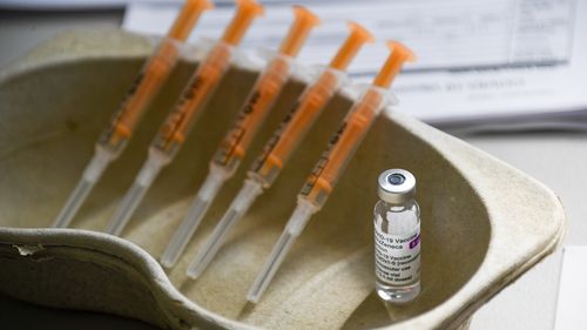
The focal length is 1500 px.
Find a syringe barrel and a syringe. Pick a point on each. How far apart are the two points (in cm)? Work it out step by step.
Syringe barrel: pixel (252, 113), depth ~ 57.8 cm
Syringe: pixel (243, 130), depth ~ 57.8 cm
Offset in the image plane ~ 0.8 cm
Depth offset = 57.8 - 57.8 = 0.0 cm
Distance = sqrt(offset in the image plane**2 + depth offset**2) = sqrt(0.8**2 + 0.0**2) = 0.8 cm
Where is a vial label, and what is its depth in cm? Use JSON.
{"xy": [397, 256], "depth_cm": 52.2}
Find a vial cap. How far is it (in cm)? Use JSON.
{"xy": [396, 186], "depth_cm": 51.0}
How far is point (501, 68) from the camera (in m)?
0.649
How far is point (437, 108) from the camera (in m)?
0.638
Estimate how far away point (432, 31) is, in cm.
67.8
